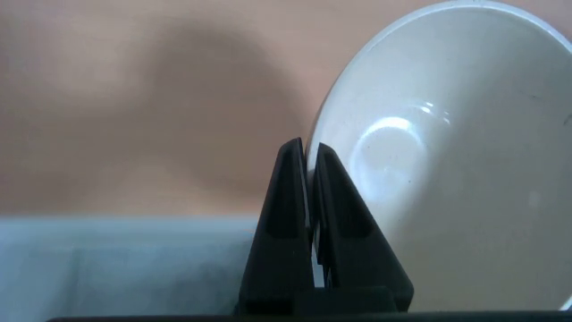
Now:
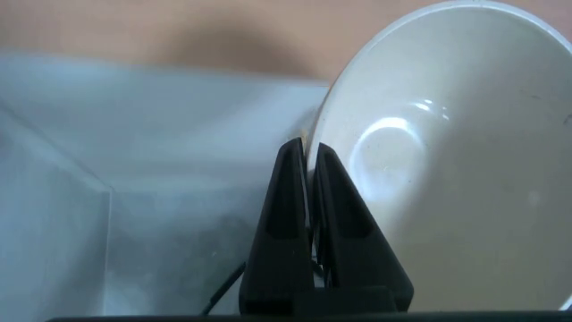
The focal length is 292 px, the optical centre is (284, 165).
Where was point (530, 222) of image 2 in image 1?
out of view
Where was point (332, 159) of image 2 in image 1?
on the gripper
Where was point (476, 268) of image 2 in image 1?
out of view
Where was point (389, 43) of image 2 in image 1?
moved
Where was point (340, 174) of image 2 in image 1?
on the gripper
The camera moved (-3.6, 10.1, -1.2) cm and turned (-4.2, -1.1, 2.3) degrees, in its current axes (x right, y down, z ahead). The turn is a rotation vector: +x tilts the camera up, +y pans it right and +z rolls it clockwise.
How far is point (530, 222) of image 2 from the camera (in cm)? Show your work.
Match in image 1: out of view, so can't triangulate
Estimated depth ≈ 15.2 cm
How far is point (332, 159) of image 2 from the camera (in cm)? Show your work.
Match in image 1: it moves with the camera, so can't triangulate
Estimated depth ≈ 10.4 cm
